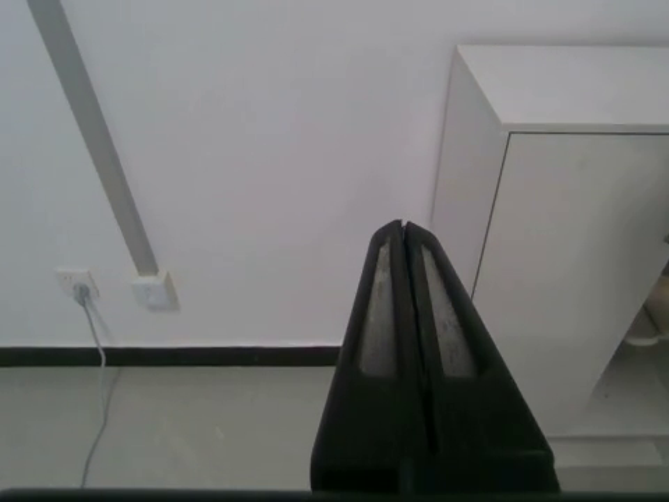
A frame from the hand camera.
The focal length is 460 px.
(1) Distance from camera to the point at x=470, y=71: does it exceed 58 in? Yes or no?
Solution: no
(2) Need depth of the point at x=312, y=244 from the camera. I need it in inches.
Solution: roughly 39.7 in
(3) Checking: how far is the wall socket at x=73, y=278 from my camera right now? I need it in inches.
Solution: roughly 42.6 in
(4) What distance is the point at x=92, y=119 from the camera at? I need it in inches.
Solution: roughly 32.8 in
(5) How much distance separates the camera from the point at x=2, y=84? I need it in inches.
Solution: roughly 32.1 in
(6) Please report the distance between the lens and the point at x=212, y=198. I need it in inches.
Solution: roughly 37.1 in
(7) How much distance separates the camera from the point at x=179, y=144? I need it in inches.
Solution: roughly 34.3 in
